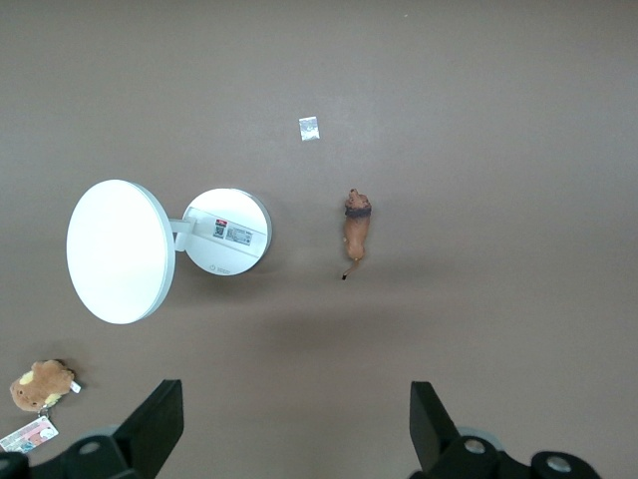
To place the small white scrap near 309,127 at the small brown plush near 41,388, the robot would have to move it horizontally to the left in the image.
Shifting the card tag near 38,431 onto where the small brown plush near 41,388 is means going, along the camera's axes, 1.3 inches to the right, 3.2 inches up and 1.6 inches back.
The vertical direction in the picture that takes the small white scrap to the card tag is down.
